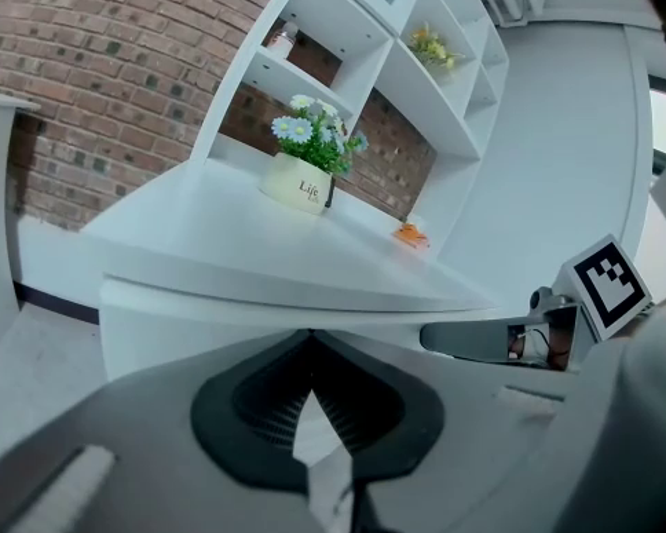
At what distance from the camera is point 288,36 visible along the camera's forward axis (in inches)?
12.80

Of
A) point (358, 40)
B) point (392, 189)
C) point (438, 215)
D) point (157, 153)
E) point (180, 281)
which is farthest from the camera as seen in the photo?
point (392, 189)

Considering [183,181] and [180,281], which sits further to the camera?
[183,181]

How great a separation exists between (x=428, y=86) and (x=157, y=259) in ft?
2.596

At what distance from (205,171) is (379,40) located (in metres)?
0.553

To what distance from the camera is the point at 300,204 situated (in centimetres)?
32.5

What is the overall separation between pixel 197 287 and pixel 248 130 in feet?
2.242

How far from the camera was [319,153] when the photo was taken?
30.4 centimetres

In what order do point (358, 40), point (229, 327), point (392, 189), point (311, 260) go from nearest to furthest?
point (229, 327), point (311, 260), point (358, 40), point (392, 189)

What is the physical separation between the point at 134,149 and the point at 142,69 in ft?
0.823

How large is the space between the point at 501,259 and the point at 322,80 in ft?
3.981

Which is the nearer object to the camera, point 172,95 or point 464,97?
point 172,95

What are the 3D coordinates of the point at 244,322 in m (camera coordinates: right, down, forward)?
(-0.046, 0.031, 0.105)

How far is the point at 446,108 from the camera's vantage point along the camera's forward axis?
0.553 m

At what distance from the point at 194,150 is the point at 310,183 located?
9.00 inches

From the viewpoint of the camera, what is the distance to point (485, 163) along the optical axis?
103.9 cm

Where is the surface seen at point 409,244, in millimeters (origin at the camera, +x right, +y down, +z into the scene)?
(353, -95, 936)

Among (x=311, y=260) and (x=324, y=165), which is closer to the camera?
(x=311, y=260)

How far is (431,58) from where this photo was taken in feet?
1.703

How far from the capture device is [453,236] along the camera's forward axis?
1.186m

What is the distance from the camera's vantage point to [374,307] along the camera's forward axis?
0.149 meters

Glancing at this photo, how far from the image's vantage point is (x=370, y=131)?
0.782 m

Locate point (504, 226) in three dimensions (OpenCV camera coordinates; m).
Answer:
(0.946, -0.180, 0.972)
